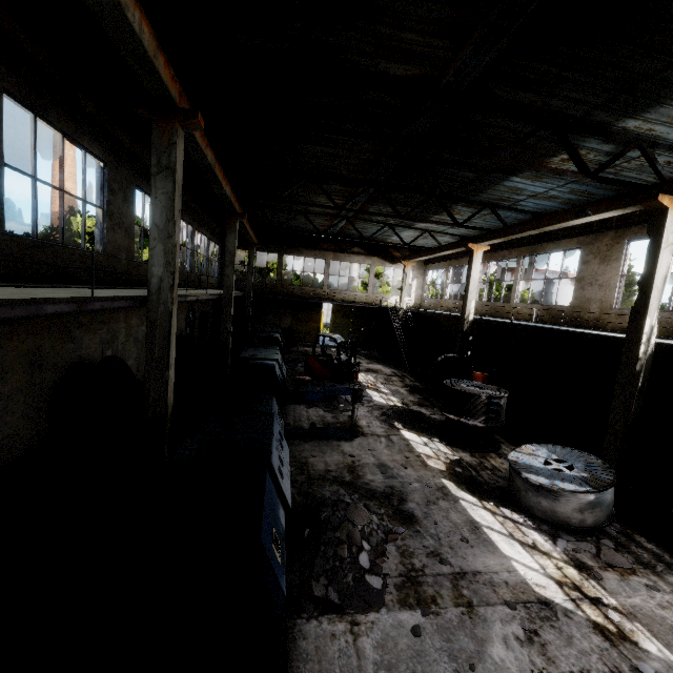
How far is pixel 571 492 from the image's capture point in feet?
22.6

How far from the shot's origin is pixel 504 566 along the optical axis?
5941 millimetres

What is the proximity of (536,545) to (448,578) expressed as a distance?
231 cm

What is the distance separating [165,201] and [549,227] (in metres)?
13.1

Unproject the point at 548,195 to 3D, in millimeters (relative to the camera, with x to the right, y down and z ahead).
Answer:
(8983, -5996, 14266)

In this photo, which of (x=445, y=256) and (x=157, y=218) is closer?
(x=157, y=218)

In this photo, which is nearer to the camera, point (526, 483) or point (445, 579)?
point (445, 579)

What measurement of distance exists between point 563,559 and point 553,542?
48 cm

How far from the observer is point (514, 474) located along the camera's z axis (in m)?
7.89

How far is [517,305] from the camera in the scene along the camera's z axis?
1842cm

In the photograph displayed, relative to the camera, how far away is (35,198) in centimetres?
723

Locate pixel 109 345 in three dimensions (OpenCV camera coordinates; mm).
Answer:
(-7266, 287, 10789)

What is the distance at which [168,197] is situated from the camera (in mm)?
6836

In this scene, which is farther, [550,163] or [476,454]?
[550,163]

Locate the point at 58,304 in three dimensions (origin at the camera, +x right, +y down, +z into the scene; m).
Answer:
(-3.69, -0.43, 4.47)

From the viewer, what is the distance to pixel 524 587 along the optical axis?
553cm

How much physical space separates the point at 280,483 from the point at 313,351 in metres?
12.9

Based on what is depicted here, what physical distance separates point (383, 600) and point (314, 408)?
839 centimetres

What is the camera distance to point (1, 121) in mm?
6172

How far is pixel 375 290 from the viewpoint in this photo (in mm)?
53062

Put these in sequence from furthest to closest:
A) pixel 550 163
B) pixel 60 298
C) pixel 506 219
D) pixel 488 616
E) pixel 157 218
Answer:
1. pixel 506 219
2. pixel 550 163
3. pixel 157 218
4. pixel 488 616
5. pixel 60 298

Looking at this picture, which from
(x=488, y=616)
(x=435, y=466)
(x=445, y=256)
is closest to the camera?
(x=488, y=616)

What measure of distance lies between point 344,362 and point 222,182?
398 inches
